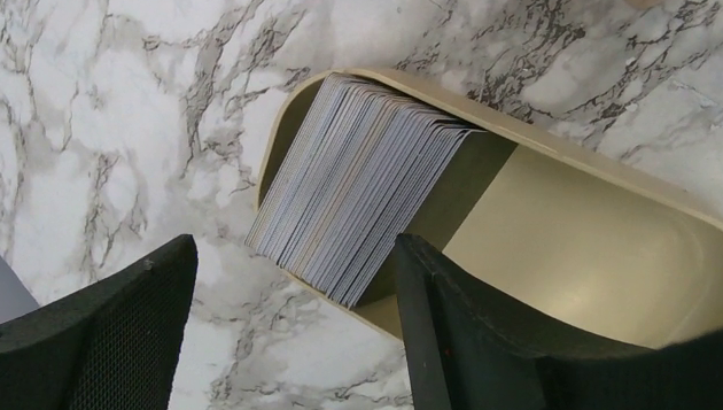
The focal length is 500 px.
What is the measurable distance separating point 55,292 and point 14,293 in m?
0.06

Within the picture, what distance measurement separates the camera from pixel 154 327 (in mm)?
107

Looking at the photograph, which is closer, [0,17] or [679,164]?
[679,164]

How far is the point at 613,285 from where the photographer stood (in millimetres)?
216

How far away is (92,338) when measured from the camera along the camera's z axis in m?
0.08

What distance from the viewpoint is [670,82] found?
0.19m

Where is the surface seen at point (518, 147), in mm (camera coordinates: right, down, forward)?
(65, -24, 214)

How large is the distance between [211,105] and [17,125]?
181mm

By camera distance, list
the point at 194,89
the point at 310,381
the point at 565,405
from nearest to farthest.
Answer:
1. the point at 565,405
2. the point at 194,89
3. the point at 310,381

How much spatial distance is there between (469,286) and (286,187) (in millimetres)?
111

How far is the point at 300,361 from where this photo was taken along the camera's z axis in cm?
29.7

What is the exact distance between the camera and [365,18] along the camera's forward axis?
0.23m

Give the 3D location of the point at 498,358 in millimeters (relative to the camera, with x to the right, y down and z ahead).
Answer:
(19, 22, 73)

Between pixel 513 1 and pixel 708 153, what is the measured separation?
0.09m

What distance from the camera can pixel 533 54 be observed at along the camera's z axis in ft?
0.68

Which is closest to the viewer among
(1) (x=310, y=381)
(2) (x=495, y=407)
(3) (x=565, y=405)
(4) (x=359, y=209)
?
(3) (x=565, y=405)

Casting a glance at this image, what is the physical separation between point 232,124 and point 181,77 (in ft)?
0.14

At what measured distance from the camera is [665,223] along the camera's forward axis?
0.661ft

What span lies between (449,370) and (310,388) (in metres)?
0.22

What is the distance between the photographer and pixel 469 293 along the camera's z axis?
10.0cm

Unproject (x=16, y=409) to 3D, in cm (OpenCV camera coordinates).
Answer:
(-4.2, 2.5, 5.8)

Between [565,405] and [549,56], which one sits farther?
[549,56]

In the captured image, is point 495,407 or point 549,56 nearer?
point 495,407
